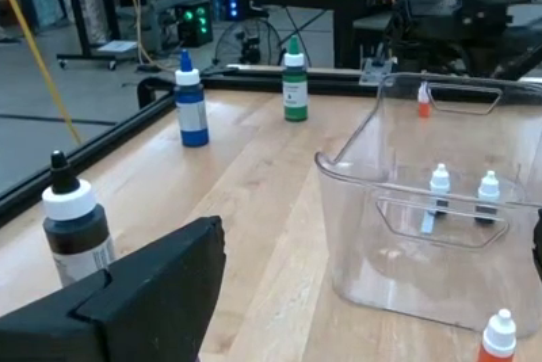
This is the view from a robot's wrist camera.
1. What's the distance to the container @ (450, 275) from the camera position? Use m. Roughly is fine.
The distance between the lens and the container @ (450, 275) is 0.28 m.
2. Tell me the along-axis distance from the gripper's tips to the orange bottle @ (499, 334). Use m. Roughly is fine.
For the fingertips to be even with the orange bottle @ (499, 334), the arm must advance 0.09 m.
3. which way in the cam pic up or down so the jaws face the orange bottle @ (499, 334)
In this camera frame, the fingers aim at the orange bottle @ (499, 334) once they move down.
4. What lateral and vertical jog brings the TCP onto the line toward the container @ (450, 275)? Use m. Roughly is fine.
The end effector points straight at the container @ (450, 275) after shifting 0.06 m right and 0.12 m down.
